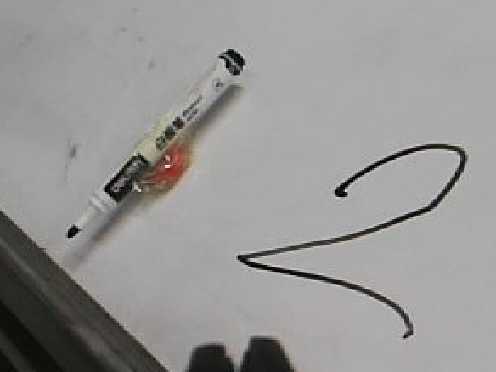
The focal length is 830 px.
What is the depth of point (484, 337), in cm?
33.2
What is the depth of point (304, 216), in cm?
40.6
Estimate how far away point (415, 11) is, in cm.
45.0
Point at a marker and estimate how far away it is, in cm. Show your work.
Position in the image: (226, 68)
Edges: (71, 236), (239, 54)
Span in pixels = √((239 − 71)² + (236 − 54)²) = 248 px
Real span ≈ 13.6 cm
Depth = focal length × real span ÷ span in pixels = 830 × 13.6 ÷ 248 = 45.5 cm
